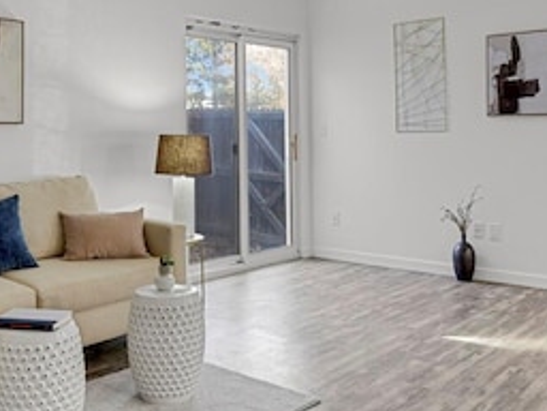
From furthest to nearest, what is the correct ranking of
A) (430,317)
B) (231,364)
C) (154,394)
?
1. (430,317)
2. (231,364)
3. (154,394)

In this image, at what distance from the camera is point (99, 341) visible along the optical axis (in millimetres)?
3505

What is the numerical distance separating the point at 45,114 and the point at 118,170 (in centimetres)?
69

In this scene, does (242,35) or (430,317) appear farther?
(242,35)

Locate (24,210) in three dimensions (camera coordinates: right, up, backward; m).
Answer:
(-1.39, -0.03, -3.76)

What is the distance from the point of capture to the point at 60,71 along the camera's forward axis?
14.0ft

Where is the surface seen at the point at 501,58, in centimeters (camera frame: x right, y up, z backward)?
(172, 113, -540)

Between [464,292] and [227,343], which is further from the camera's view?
[464,292]

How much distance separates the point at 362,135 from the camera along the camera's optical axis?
20.3 ft

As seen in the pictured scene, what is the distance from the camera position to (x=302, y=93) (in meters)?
6.38

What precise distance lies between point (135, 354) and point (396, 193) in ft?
11.6

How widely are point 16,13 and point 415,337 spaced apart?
3.01 meters

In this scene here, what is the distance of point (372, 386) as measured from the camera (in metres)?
3.34

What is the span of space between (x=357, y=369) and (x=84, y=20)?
2730 millimetres

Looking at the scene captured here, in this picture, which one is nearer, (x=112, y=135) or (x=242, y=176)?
(x=112, y=135)

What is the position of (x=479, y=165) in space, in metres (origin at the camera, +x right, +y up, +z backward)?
(1.58, 0.33, -5.60)

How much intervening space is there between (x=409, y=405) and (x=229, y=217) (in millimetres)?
2889

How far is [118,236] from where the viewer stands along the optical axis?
12.6ft

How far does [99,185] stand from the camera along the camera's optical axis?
4.57 meters

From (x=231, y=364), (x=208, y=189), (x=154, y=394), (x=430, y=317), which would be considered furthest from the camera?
(x=208, y=189)

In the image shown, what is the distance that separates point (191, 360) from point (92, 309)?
0.71 metres

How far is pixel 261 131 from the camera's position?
19.8ft

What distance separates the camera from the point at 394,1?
5.87 meters
